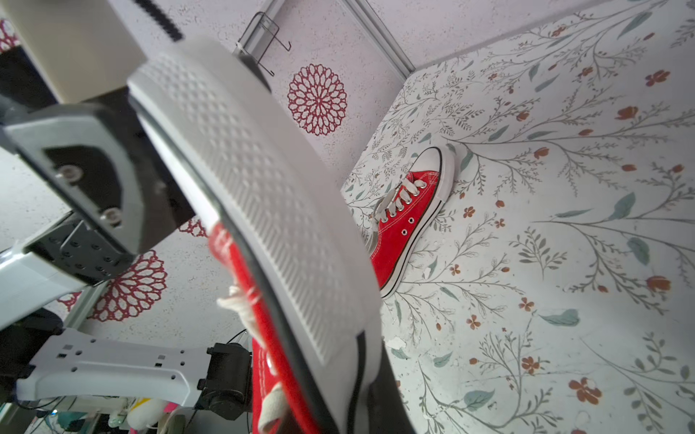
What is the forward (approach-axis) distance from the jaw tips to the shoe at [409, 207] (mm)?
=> 265
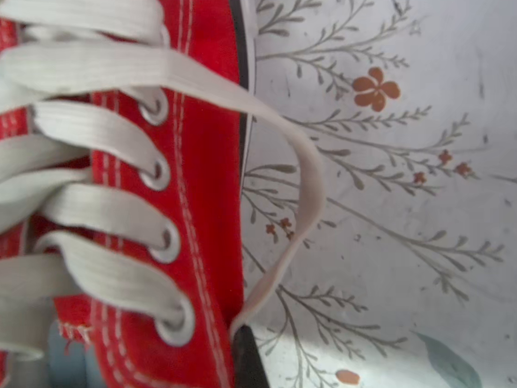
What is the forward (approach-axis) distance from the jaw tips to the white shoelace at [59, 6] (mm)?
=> 15
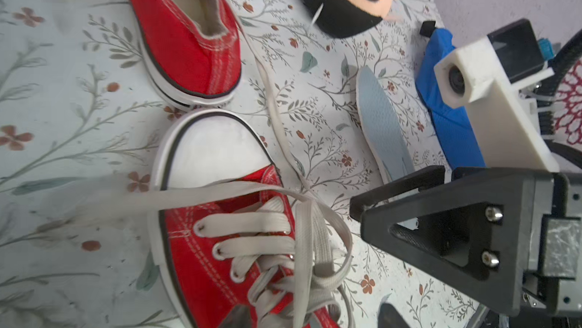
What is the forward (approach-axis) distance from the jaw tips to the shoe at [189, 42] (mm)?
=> 103
